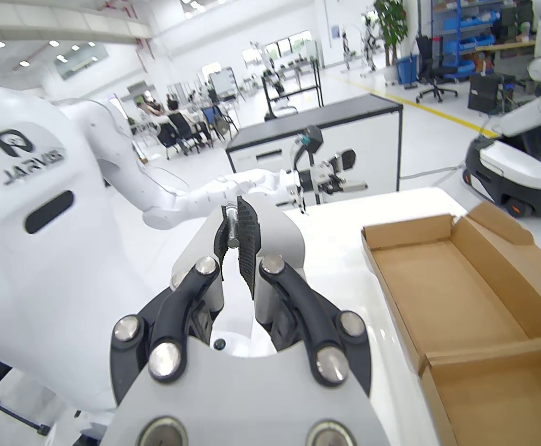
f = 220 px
> Tell me which of pixel x=343, y=209 and pixel x=411, y=57 sits nearer to the lens.
[a] pixel x=411, y=57 [b] pixel x=343, y=209
b
> Tell me how far into the scene pixel x=163, y=56 sits, measured from the camera.
[a] 541 cm [b] 1058 cm
a
> What's the camera depth reading for pixel x=190, y=260?
[a] 37 cm [b] 14 cm [c] 9 cm [d] 23 cm
c
> Relative to the camera, is pixel x=401, y=114 farther off than pixel x=400, y=222?
[a] No [b] Yes
b
> How far does pixel x=411, y=57 sit from pixel x=343, y=209?
[a] 305 cm [b] 488 cm [c] 783 cm [d] 190 cm
b
> How far back from the lens is pixel x=431, y=120?
[a] 292 cm [b] 108 cm [c] 481 cm [d] 178 cm
a
